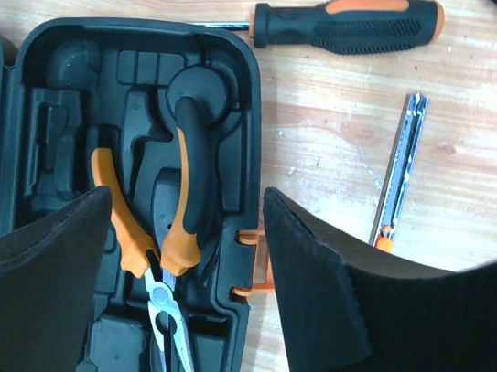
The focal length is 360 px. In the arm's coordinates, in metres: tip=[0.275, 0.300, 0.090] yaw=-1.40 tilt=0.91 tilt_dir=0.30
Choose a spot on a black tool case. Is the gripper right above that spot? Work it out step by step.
Black tool case: pixel (9, 122)
Going straight down, the gripper lands at: (201, 190)
Gap right in the picture ≈ -0.116 m
Gap up in the picture ≈ 0.037 m
Picture right, in the arm's axes = (cos(yaw), sin(yaw)) = (cos(-1.40), sin(-1.40)) = (0.170, -0.985)
Picture up, in the arm's axes = (-sin(yaw), cos(yaw)) = (0.985, 0.170)
Move = gap right × picture right + gap up × picture up = -0.116 × (0.170, -0.985) + 0.037 × (0.985, 0.170) = (0.017, 0.121) m
New position = tip + move = (0.275, 0.300) + (0.017, 0.121) = (0.292, 0.421) m
Length of the move = √(0.017² + 0.121²) = 0.122 m
Lined up (within 0.02 m)? 0.122 ≥ 0.02, so no
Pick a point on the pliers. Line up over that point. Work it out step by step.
Pliers: pixel (180, 252)
Going straight down, the gripper lands at: (201, 190)
Gap right in the picture ≈ -0.010 m
Gap up in the picture ≈ -0.032 m
Picture right, in the arm's axes = (cos(yaw), sin(yaw)) = (cos(-1.40), sin(-1.40)) = (0.170, -0.985)
Picture up, in the arm's axes = (-sin(yaw), cos(yaw)) = (0.985, 0.170)
Move = gap right × picture right + gap up × picture up = -0.010 × (0.170, -0.985) + (-0.032) × (0.985, 0.170) = (-0.033, 0.004) m
New position = tip + move = (0.275, 0.300) + (-0.033, 0.004) = (0.242, 0.304) m
Length of the move = √((-0.033)² + 0.004²) = 0.033 m
Lined up to begin with (within 0.02 m)? 0.033 ≥ 0.02, so no
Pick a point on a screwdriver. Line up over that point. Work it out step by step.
Screwdriver: pixel (355, 24)
Going straight down, the gripper lands at: (201, 190)
Gap right in the picture ≈ 0.080 m
Gap up in the picture ≈ 0.087 m
Picture right, in the arm's axes = (cos(yaw), sin(yaw)) = (cos(-1.40), sin(-1.40)) = (0.170, -0.985)
Picture up, in the arm's axes = (-sin(yaw), cos(yaw)) = (0.985, 0.170)
Move = gap right × picture right + gap up × picture up = 0.080 × (0.170, -0.985) + 0.087 × (0.985, 0.170) = (0.099, -0.064) m
New position = tip + move = (0.275, 0.300) + (0.099, -0.064) = (0.374, 0.236) m
Length of the move = √(0.099² + (-0.064)²) = 0.118 m
Lined up to begin with (within 0.02 m)? 0.118 ≥ 0.02, so no
